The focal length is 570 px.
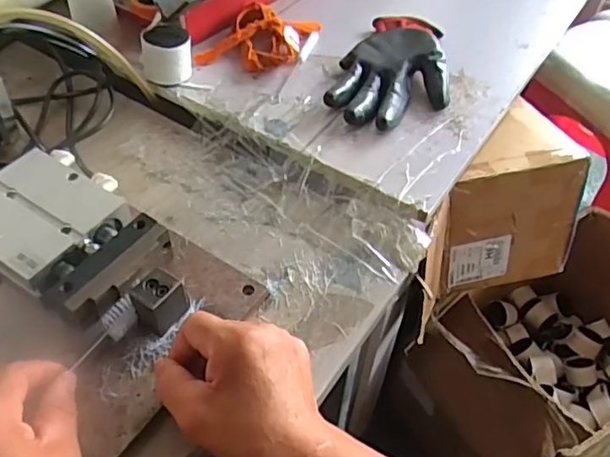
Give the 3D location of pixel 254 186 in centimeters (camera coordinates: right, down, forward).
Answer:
(-4.8, -4.0, 55.0)

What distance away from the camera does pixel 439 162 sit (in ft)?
1.829

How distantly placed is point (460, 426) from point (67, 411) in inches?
27.15

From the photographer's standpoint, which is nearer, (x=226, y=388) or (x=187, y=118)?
(x=226, y=388)

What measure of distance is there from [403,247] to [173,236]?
199 millimetres

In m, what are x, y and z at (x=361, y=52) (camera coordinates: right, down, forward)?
(0.062, -0.195, 0.634)

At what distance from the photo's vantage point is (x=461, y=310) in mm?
915

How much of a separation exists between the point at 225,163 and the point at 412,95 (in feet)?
0.734

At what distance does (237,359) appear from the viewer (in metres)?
0.349

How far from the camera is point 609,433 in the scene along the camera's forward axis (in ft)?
2.521

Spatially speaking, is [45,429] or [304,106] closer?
[45,429]

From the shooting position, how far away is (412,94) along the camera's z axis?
635 mm

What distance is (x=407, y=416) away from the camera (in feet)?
3.502

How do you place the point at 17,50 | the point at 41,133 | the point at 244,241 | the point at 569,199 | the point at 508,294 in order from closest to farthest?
the point at 244,241
the point at 41,133
the point at 17,50
the point at 569,199
the point at 508,294

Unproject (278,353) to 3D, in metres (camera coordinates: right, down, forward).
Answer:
(-0.017, 0.080, 0.368)

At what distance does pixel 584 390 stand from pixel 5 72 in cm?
104.6

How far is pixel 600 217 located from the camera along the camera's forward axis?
3.382ft

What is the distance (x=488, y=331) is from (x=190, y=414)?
0.633 meters

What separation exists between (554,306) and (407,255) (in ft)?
2.603

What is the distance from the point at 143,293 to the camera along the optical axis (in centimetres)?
41.0

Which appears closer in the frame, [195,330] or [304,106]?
[195,330]

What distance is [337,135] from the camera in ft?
1.907

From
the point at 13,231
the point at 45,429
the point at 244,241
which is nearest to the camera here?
the point at 45,429
